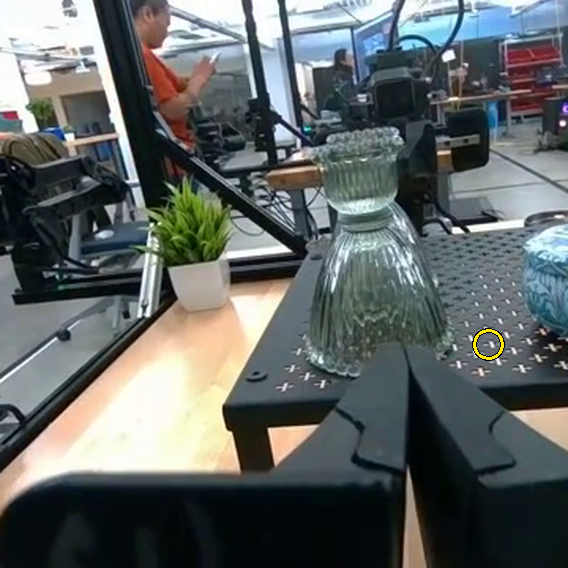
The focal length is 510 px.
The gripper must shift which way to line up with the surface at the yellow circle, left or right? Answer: right
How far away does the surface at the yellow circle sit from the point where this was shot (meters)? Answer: 0.221 metres
